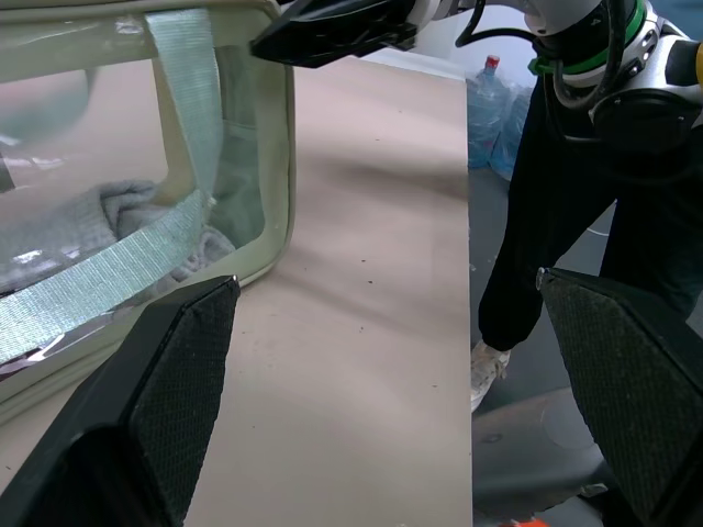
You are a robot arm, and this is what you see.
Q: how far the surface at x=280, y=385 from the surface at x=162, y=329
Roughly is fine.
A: 152 mm
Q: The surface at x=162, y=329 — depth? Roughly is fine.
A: 71 mm
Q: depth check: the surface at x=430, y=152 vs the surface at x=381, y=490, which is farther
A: the surface at x=430, y=152
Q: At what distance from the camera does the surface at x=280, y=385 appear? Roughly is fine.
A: 215 mm
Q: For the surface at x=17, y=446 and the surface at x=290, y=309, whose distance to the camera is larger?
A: the surface at x=290, y=309
